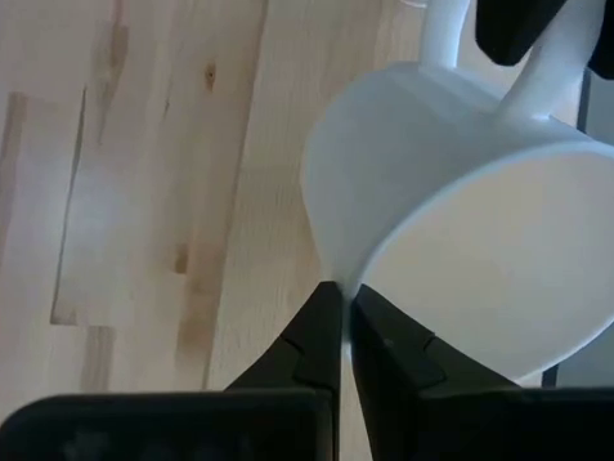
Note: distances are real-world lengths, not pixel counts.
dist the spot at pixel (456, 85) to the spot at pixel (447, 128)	2.4 cm.
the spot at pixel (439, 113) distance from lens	10.7 cm.
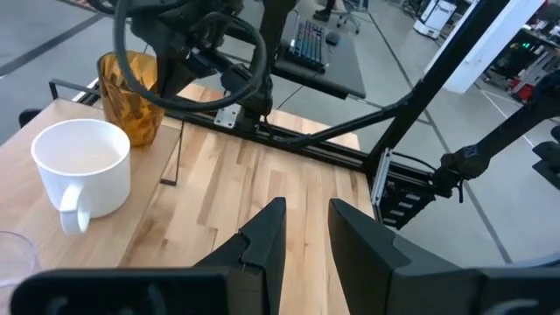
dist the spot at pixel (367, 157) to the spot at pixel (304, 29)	71.1 cm.
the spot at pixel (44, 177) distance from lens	27.6 cm.
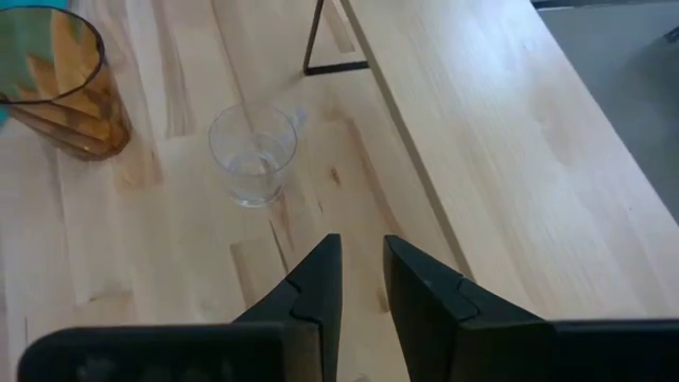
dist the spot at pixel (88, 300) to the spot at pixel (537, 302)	35.0 cm.
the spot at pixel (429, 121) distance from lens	25.5 cm.
